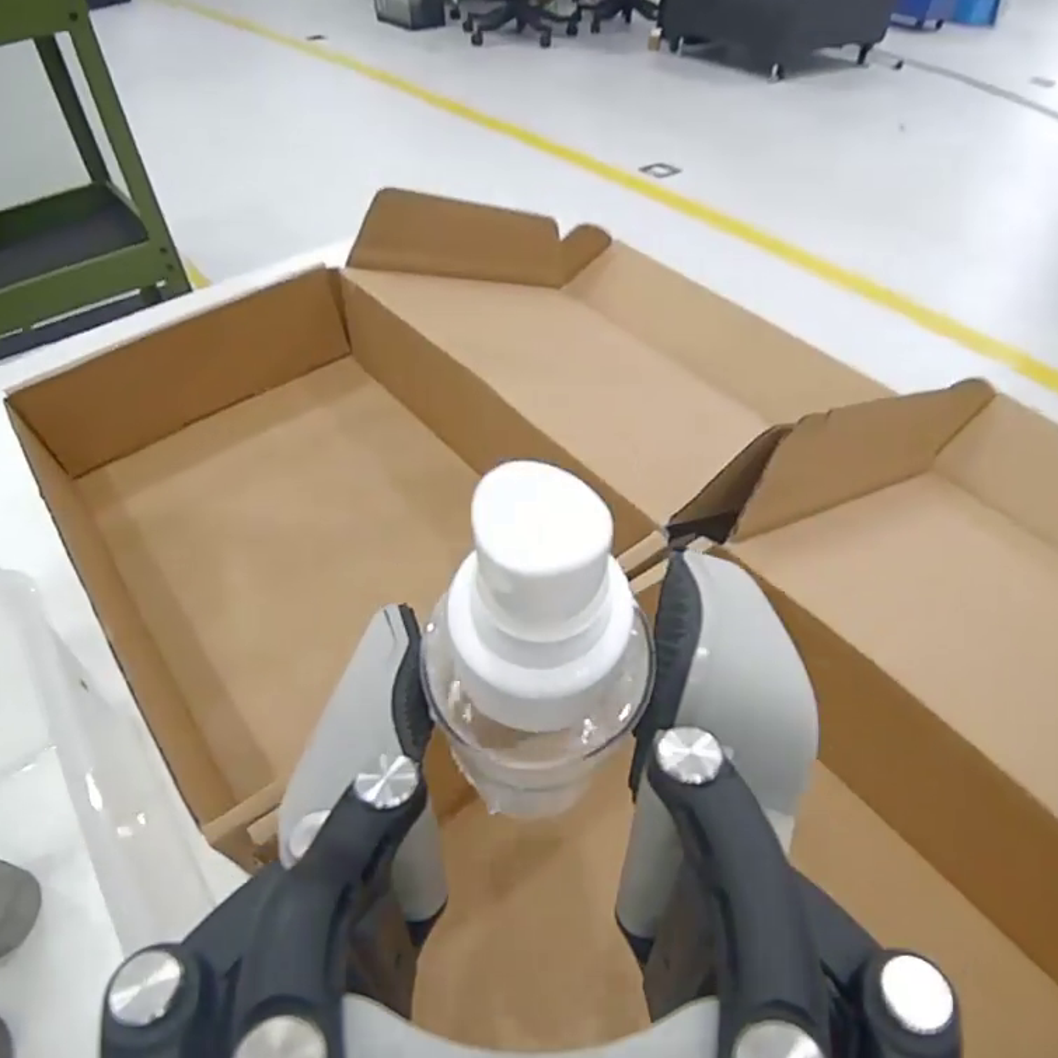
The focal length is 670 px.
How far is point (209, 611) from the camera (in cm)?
35.2
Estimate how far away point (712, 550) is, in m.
0.279
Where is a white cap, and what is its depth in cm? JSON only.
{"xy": [543, 597], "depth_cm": 8.4}
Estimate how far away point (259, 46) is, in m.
3.126
